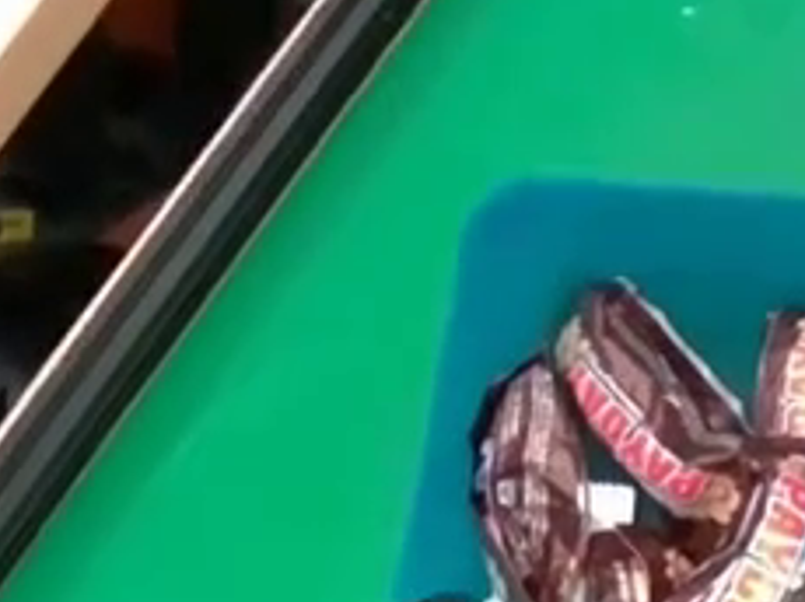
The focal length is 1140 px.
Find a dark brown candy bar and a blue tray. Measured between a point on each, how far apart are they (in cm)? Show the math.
Dark brown candy bar: at (523, 432), depth ≈ 32.2 cm
Blue tray: at (733, 257), depth ≈ 32.3 cm
Difference in the image plane ≈ 7.8 cm
Depth difference = 32.3 - 32.2 = 0.1 cm
Distance = √(difference in the image plane² + depth difference²) = √(7.8² + 0.1²) = 7.8 cm
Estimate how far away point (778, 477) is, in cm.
30.4
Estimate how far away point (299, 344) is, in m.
0.388
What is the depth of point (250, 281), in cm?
39.8
